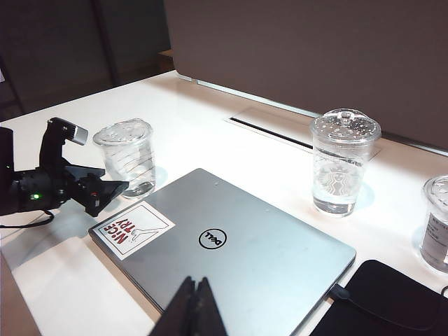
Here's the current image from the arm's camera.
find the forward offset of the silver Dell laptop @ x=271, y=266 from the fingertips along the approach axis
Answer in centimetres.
22.0

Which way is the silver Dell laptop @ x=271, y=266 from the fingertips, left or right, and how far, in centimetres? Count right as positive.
6.0

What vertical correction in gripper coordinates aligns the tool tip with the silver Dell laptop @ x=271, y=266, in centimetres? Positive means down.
24.0

